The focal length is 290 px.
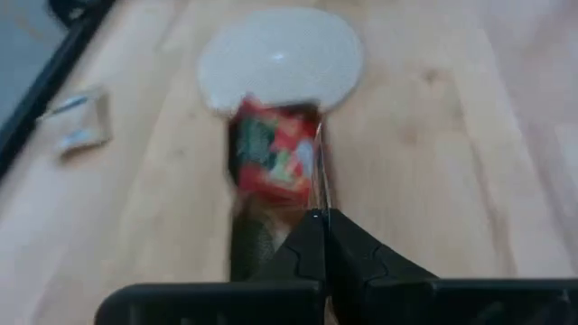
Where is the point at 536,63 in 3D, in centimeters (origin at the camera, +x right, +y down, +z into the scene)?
(25.4, -10.5, 29.9)

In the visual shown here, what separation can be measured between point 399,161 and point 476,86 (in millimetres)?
121

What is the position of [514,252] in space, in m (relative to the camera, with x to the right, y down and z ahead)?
(0.169, 0.066, 0.219)

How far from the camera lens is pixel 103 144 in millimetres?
323

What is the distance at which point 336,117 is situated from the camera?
11.79 inches

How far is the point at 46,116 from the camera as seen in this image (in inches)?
13.97

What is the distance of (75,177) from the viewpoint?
1.005ft

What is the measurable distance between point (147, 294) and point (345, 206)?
8.99 inches

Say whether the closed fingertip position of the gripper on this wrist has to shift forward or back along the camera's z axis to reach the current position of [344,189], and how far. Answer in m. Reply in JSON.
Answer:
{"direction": "forward", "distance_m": 0.152}

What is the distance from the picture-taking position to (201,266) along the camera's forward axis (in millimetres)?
245

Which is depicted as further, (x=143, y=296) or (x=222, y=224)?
(x=222, y=224)

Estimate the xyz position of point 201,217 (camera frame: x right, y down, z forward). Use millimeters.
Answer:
(-82, 47, 266)

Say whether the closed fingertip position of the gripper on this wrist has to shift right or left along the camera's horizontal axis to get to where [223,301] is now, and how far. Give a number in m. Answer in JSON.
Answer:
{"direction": "left", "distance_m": 0.018}

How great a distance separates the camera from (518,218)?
0.755 ft

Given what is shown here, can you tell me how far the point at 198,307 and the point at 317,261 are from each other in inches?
1.41

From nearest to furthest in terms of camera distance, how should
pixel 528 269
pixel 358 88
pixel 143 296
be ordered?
pixel 143 296
pixel 528 269
pixel 358 88

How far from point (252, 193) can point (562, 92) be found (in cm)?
31.2

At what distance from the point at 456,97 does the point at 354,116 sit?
0.104 m

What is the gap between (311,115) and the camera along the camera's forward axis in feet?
0.799

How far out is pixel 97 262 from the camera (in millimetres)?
258

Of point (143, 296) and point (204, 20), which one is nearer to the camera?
point (143, 296)

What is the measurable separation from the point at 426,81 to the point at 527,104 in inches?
3.70

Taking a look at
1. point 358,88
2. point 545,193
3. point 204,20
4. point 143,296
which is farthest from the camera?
point 204,20

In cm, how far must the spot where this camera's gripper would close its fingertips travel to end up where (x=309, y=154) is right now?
11.7

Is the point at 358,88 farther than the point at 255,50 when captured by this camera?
No

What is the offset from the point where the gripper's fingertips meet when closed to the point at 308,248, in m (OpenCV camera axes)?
(-0.006, 0.002, -0.037)

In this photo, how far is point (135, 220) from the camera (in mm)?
273
